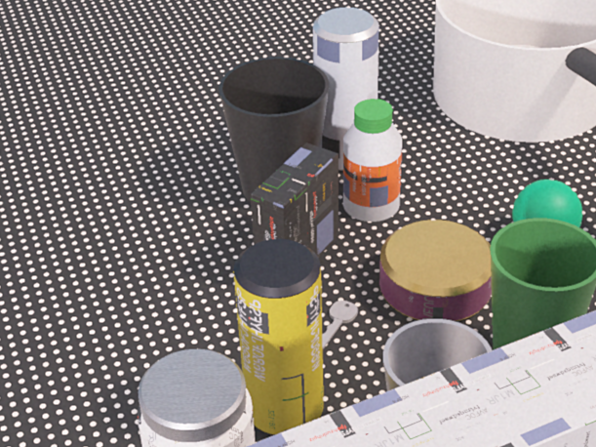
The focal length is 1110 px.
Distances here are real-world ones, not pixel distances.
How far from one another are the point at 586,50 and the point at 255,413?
0.424 meters

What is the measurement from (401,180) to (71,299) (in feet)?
0.978

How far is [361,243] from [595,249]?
8.64 inches

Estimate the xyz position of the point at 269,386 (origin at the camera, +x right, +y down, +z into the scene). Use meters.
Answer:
(-0.018, 0.103, 0.703)

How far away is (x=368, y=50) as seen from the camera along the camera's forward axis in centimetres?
88.9

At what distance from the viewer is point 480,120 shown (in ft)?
3.254

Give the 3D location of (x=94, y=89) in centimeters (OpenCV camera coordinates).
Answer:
(-19.9, -13.1, 107.7)

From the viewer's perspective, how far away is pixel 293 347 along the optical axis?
0.681m

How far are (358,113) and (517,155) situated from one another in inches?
7.25

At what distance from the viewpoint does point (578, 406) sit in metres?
0.512

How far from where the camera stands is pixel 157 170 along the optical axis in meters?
0.971

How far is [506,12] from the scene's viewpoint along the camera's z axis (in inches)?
42.83

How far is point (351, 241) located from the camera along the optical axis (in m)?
0.890

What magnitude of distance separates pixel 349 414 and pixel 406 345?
0.615 feet

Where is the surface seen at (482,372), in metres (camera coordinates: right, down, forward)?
(0.088, 0.071, 0.529)

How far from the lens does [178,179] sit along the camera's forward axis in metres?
0.961

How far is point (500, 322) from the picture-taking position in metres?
0.735
